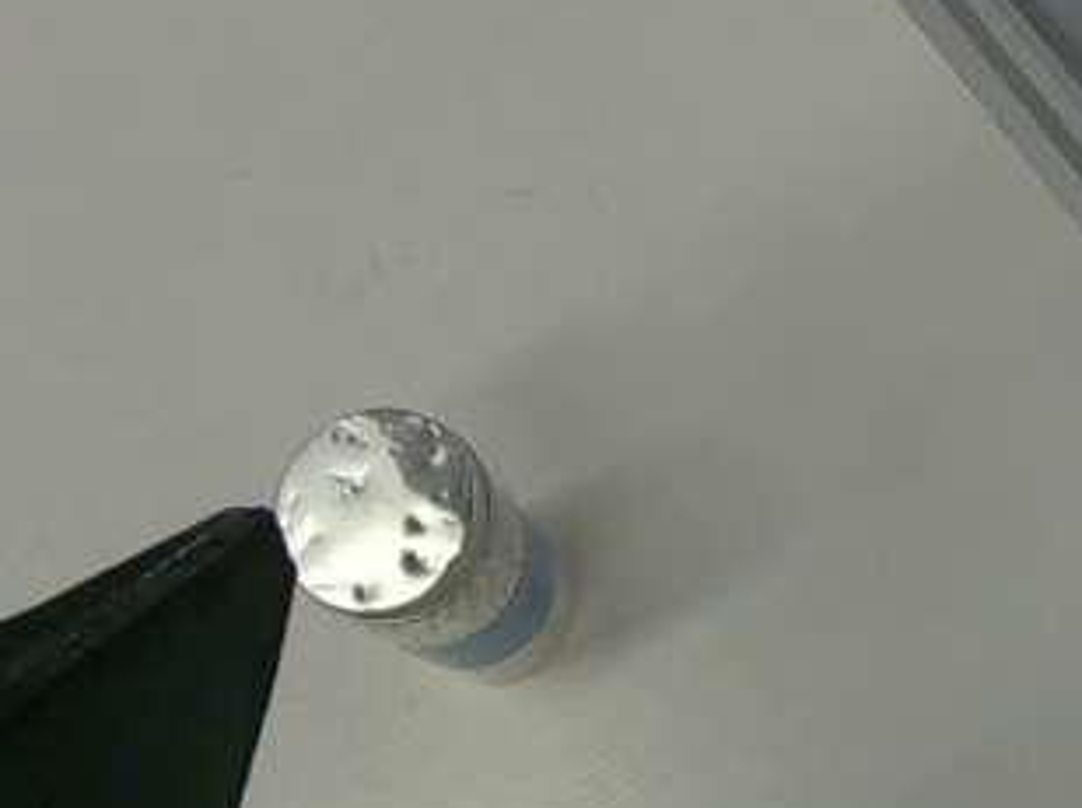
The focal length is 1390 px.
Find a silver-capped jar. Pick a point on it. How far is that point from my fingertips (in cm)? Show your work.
Where the fingertips would meet: pixel (688, 541), depth ≈ 14.9 cm
Silver-capped jar: pixel (400, 529), depth ≈ 36.6 cm
Forward = object depth − fingertip depth = 36.6 − 14.9 = 21.7 cm
Right of the fingertips ≈ -7.6 cm
Down from the fingertips ≈ 2.8 cm
Straight-line distance = √(forward² + right² + down²) = √(21.7² + (-7.6)² + 2.8²) = 23.2 cm
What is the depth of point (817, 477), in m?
0.513
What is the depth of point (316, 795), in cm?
48.7
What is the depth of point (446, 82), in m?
0.592
